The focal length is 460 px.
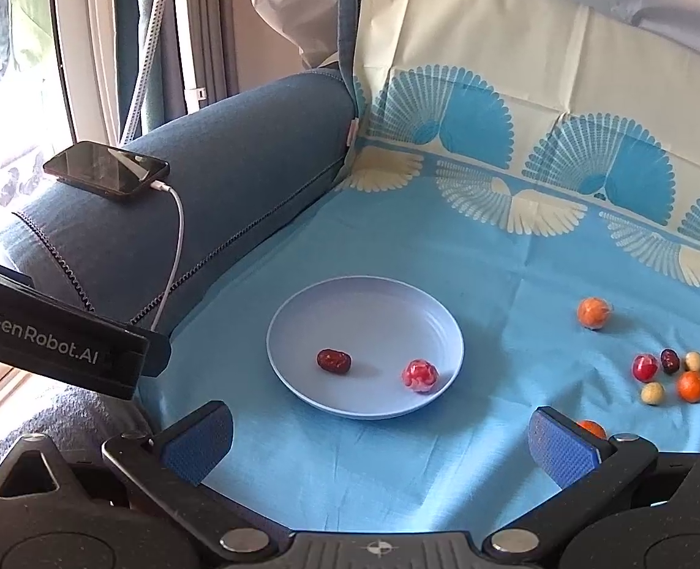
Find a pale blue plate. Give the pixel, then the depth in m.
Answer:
(324, 313), 0.495 m

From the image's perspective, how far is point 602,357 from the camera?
17.61 inches

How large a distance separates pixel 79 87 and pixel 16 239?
2.840 feet

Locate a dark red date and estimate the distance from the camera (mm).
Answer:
(334, 360), 430 mm

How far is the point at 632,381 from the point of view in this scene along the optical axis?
419 millimetres

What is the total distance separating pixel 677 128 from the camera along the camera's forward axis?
1.869ft

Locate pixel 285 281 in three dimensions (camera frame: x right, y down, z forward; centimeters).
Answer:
(-7.5, -0.4, 53.6)

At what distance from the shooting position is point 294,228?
25.23 inches

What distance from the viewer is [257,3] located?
737 mm

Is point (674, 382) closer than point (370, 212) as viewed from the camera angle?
Yes

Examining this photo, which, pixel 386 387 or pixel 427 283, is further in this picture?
pixel 427 283

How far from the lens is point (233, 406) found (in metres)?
0.41

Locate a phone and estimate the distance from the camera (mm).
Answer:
[107, 170], 438 mm

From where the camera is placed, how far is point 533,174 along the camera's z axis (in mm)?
715

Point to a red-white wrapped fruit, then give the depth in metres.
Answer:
[419, 375], 0.405 metres

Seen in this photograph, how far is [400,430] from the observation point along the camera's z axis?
0.39 meters

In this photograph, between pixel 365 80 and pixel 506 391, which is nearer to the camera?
pixel 506 391

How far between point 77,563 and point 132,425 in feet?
1.17

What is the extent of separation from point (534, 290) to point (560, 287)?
0.124 feet

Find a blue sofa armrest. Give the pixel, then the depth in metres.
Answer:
[239, 147], 0.563 metres

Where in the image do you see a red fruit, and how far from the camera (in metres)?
[643, 368], 0.413 metres

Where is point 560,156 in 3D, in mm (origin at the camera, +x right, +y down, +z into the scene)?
(343, -215, 682)

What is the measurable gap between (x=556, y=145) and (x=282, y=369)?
56.7cm
